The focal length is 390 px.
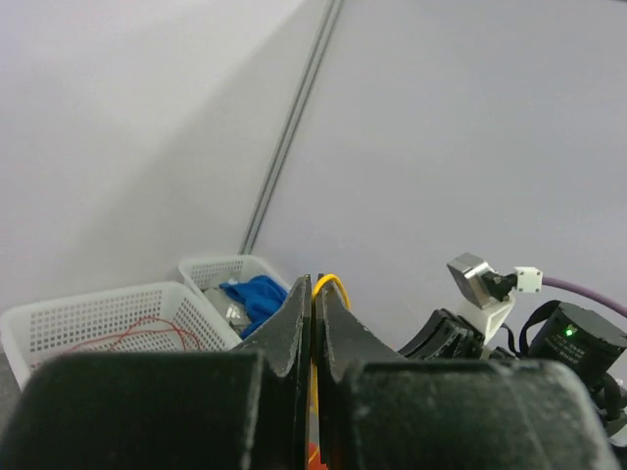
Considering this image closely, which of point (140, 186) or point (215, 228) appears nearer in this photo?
point (140, 186)

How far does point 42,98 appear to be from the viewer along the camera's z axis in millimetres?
560

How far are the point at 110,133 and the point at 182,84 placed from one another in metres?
0.162

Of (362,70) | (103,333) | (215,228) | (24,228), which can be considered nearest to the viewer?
(24,228)

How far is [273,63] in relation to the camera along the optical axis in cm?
86.1

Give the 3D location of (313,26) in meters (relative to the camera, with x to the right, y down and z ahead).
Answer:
(-0.014, -0.491, 0.893)

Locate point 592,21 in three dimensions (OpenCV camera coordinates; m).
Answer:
(0.464, -0.366, 0.646)

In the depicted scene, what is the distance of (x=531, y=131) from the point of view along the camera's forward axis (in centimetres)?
70.9

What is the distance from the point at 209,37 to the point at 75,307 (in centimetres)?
57.1

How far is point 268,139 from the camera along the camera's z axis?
0.977 metres

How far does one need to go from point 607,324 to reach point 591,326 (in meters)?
0.022

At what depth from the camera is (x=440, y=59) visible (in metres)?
0.787

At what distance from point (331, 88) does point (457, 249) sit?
48.5 cm

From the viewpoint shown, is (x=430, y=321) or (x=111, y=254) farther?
(x=111, y=254)

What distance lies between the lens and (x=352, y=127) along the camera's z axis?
0.917 metres

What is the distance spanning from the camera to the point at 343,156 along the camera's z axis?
937mm

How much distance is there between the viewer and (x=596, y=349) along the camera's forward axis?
30.7 centimetres

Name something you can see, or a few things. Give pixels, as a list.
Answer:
- yellow cable (347, 295)
